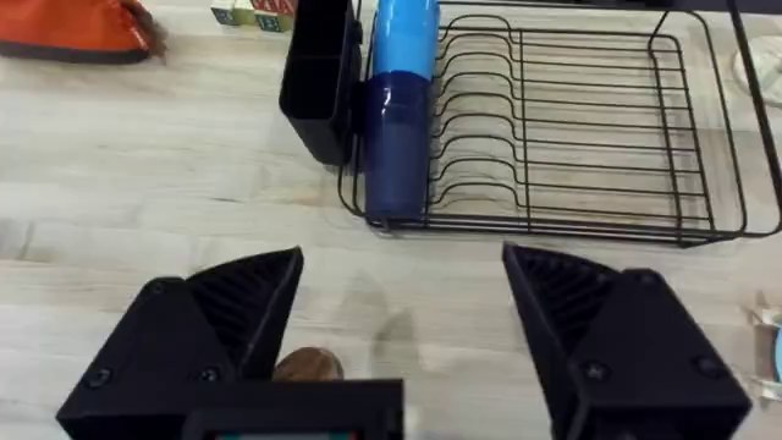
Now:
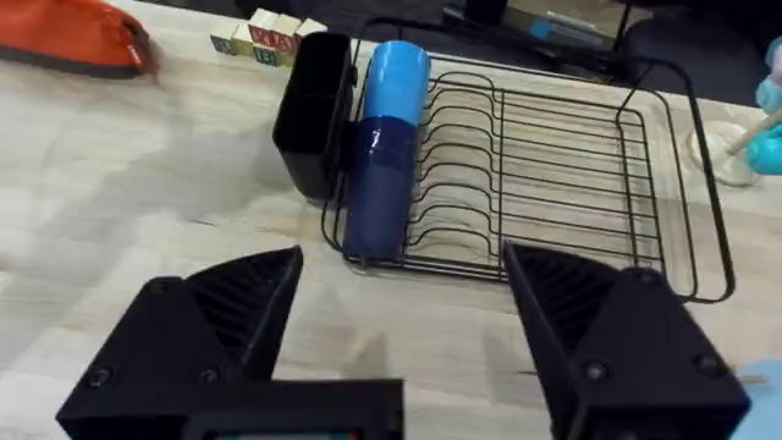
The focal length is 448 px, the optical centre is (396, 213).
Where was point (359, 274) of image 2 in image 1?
[384, 237]
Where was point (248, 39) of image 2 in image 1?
[249, 7]
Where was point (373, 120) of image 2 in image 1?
[382, 77]
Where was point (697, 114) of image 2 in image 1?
[741, 31]
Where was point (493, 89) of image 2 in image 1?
[509, 30]
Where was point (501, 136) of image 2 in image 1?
[522, 79]
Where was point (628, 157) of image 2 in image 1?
[664, 87]
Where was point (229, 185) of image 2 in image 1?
[246, 159]
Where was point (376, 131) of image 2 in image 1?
[387, 88]
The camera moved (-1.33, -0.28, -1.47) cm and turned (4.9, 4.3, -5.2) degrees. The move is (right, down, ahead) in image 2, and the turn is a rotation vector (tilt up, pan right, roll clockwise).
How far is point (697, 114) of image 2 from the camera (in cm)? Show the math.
Same point in image 1: (741, 31)
Lens distortion: small
Corrected for the turn = (741, 31) rotated by (-4.9, -4.3, 5.2) degrees = (694, 110)
Shift in y = 110 - 114 = -4 px, too small to triangulate
Estimated depth: about 51.9 cm
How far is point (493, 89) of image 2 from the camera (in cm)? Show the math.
Same point in image 1: (509, 30)
Lens distortion: small
Corrected for the turn = (509, 30) rotated by (-4.9, -4.3, 5.2) degrees = (485, 85)
Shift in x = 485 - 493 = -8 px, too small to triangulate
Estimated depth: about 61.9 cm
